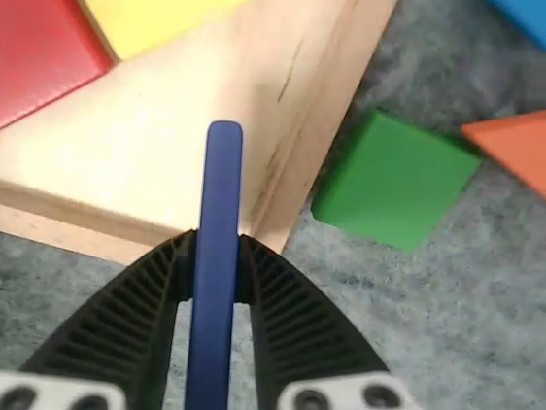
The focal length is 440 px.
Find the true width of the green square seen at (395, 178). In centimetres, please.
4

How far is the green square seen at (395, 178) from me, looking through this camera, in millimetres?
126

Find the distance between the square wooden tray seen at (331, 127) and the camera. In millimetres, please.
120

